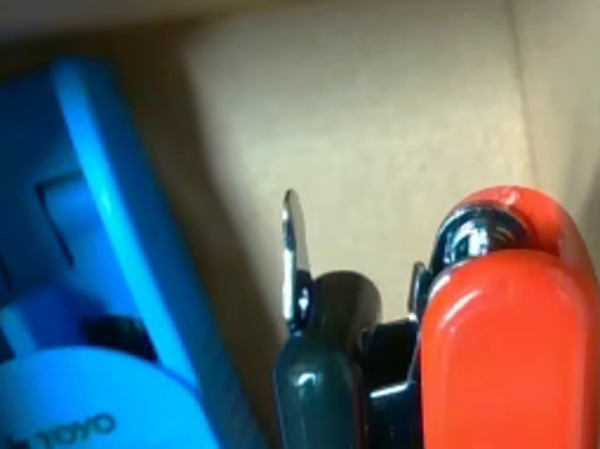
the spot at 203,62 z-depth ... 6.1 in
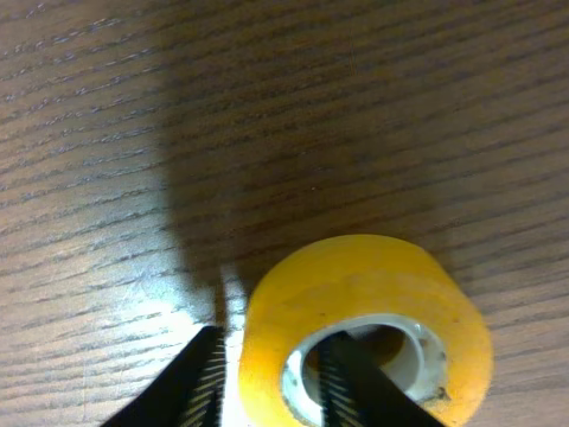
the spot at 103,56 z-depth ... 3.1 in
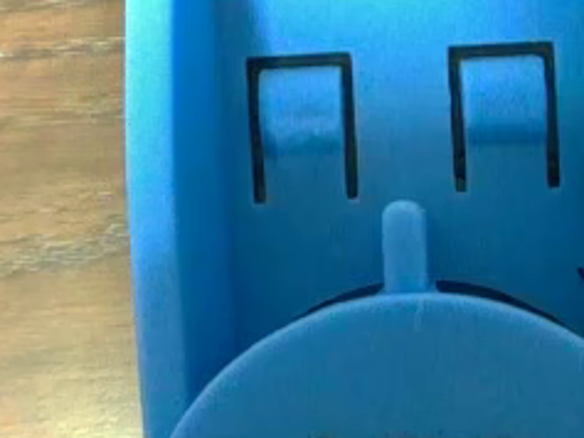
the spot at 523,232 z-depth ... 3.2 in
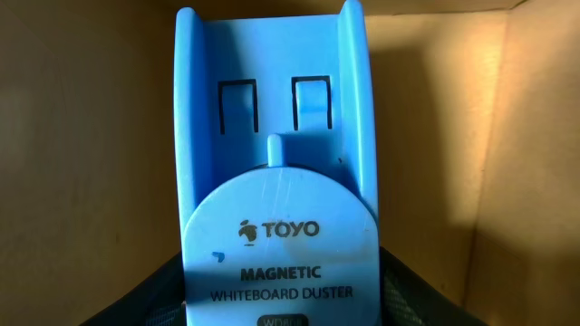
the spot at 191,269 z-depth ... 2.9 in
